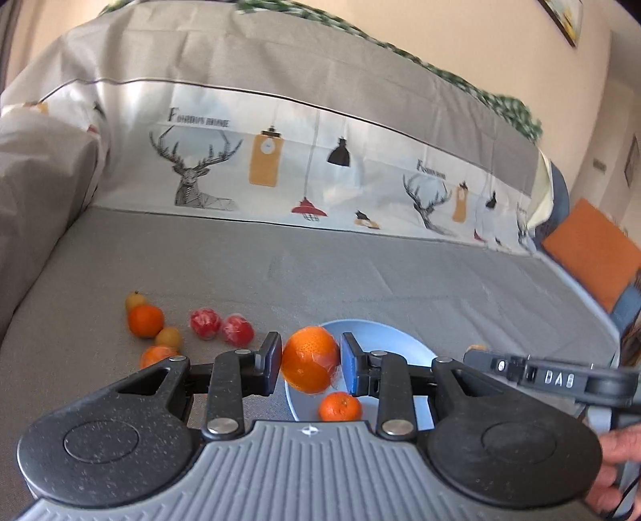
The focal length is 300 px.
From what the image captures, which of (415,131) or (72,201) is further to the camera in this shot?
(415,131)

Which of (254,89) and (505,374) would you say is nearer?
(505,374)

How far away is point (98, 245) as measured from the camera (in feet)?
1.099

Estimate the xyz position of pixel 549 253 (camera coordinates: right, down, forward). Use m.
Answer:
(1.145, -0.069, 1.114)

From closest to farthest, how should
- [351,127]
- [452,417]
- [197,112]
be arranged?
[452,417], [197,112], [351,127]

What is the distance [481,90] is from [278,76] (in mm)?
768

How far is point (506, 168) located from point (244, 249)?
38.18 inches

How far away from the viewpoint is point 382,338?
34.9cm

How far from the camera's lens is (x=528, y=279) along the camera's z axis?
2.384 ft

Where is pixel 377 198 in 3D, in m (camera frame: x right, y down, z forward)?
(0.162, -0.172, 0.719)

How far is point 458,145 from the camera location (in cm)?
75.4

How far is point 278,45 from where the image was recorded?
0.500 meters

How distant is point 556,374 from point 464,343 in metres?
0.309

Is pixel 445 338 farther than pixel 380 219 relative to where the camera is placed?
No

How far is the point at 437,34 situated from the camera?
68.6cm

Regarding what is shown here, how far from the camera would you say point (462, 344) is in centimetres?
40.6

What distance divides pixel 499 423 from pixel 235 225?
0.493 meters

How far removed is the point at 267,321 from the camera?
0.346m

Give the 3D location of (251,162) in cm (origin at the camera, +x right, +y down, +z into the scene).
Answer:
(-12.7, -21.8, 58.6)

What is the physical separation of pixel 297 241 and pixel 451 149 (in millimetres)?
570

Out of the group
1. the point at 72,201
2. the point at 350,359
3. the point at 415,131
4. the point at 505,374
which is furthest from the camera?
the point at 415,131

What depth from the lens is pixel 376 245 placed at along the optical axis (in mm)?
596

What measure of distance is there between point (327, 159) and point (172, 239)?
0.385 m
